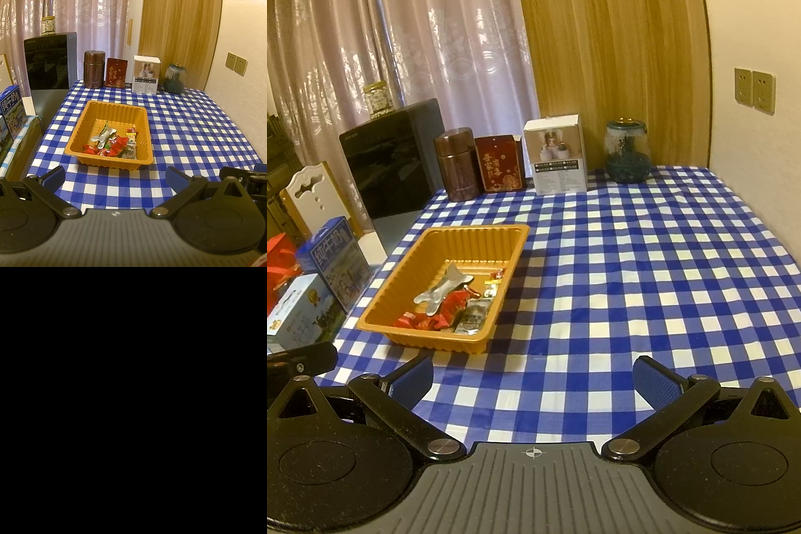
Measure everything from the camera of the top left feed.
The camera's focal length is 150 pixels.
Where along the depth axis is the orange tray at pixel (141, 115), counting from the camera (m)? Roughly 0.543 m.
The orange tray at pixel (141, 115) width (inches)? Roughly 8.5 in.
